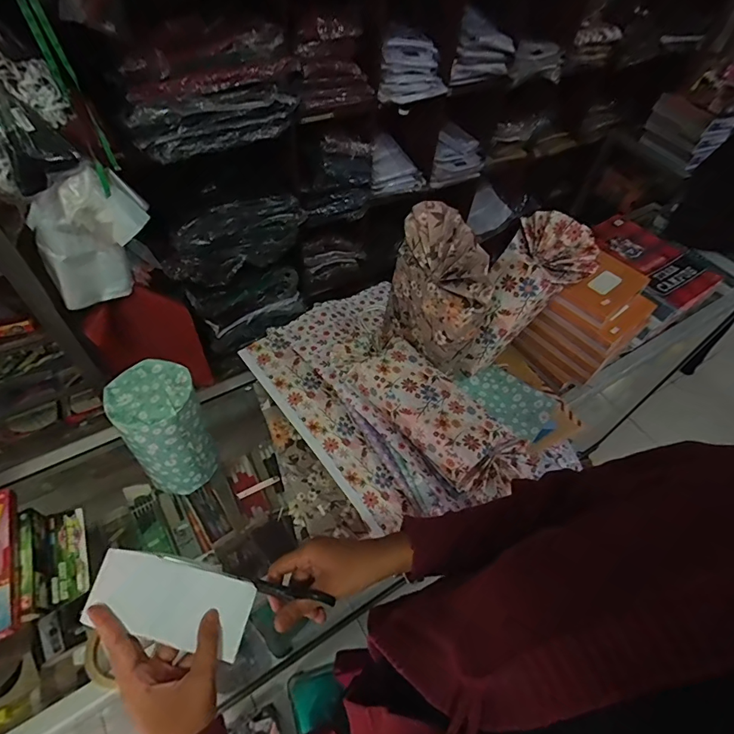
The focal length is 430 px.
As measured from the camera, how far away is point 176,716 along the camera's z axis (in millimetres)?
323

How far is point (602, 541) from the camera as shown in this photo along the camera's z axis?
22.5 centimetres

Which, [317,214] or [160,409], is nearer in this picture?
[160,409]

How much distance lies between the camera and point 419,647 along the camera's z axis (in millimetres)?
259

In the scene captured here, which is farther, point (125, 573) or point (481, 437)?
point (481, 437)

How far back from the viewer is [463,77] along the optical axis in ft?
4.189

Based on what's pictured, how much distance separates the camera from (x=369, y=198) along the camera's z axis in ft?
4.572

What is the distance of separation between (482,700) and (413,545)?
21.3cm

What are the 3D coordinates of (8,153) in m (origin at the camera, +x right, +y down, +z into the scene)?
(-0.643, -0.383, 0.776)

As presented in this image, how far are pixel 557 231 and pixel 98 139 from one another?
84.6 centimetres

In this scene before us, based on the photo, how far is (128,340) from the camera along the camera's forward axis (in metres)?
1.220

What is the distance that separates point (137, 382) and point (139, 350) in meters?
0.771

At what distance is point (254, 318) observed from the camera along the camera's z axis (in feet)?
4.816

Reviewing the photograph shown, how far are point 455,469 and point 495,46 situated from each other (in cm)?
114.5

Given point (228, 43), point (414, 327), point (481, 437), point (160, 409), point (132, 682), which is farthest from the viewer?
point (228, 43)

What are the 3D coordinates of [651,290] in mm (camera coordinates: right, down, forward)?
(527, -141, 800)

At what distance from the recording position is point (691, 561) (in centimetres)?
19.4

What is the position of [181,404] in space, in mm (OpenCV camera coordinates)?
(-236, 48, 552)

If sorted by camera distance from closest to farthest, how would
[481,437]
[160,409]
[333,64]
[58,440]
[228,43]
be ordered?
1. [160,409]
2. [481,437]
3. [228,43]
4. [333,64]
5. [58,440]

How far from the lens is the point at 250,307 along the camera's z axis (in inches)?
56.95

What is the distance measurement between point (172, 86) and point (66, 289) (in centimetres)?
51.9

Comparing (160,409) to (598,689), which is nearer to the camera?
(598,689)

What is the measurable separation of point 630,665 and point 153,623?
35.9cm
